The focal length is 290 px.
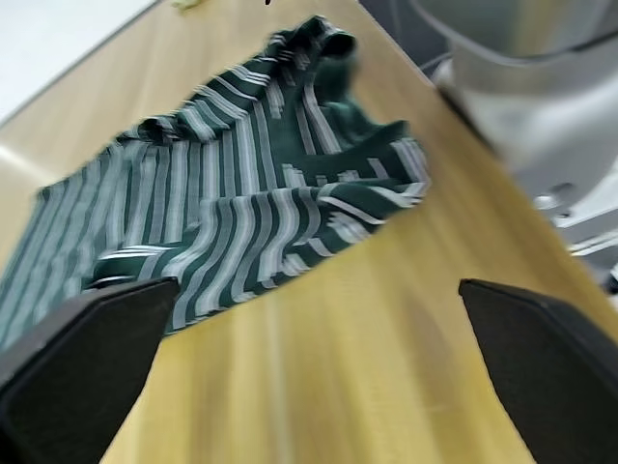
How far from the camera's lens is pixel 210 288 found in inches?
7.63

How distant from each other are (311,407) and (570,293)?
127mm

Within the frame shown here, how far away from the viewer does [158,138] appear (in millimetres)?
317

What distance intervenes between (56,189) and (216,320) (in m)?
0.344

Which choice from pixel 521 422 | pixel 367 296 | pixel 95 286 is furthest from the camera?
pixel 95 286

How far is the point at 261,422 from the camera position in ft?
0.502

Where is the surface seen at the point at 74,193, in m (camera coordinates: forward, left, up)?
(0.345, 0.282, 0.068)

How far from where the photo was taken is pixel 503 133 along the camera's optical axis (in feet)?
0.551

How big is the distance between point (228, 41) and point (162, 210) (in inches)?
11.15

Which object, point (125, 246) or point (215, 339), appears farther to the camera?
point (125, 246)

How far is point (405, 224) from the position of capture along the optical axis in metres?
0.168

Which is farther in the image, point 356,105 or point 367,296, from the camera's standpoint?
point 356,105

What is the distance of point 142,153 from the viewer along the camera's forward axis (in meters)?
0.320

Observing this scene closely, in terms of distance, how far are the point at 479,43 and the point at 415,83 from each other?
0.314 feet

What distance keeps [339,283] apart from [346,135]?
0.368 feet

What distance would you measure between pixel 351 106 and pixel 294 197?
9.1 centimetres

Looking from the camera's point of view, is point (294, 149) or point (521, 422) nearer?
point (521, 422)

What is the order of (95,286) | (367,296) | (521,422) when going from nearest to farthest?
(521,422) → (367,296) → (95,286)

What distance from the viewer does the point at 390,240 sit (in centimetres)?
16.7

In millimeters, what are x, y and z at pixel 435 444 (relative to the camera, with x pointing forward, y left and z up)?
(120, -50, -79)

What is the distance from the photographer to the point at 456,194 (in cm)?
16.3

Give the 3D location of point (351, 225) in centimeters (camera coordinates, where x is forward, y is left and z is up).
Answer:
(17.1, -2.2, 1.5)

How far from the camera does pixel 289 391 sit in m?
0.154
